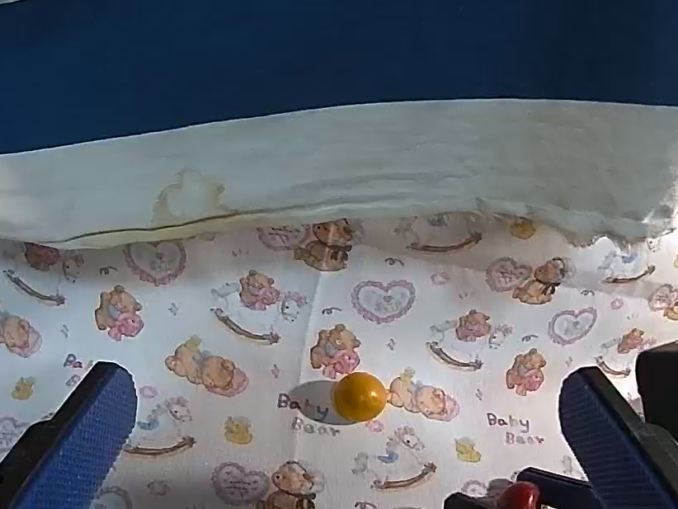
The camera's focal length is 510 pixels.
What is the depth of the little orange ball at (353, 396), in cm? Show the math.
True size ~ 3.1 cm
Endpoints: (331, 396), (387, 396)
Size in pixels = 387 - 331 = 56 px
Depth = focal length * true size / size in pixels = 510 * 3.1 / 56 = 28.2 cm
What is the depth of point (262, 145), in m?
0.186
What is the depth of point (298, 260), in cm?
27.6
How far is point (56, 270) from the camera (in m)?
0.262
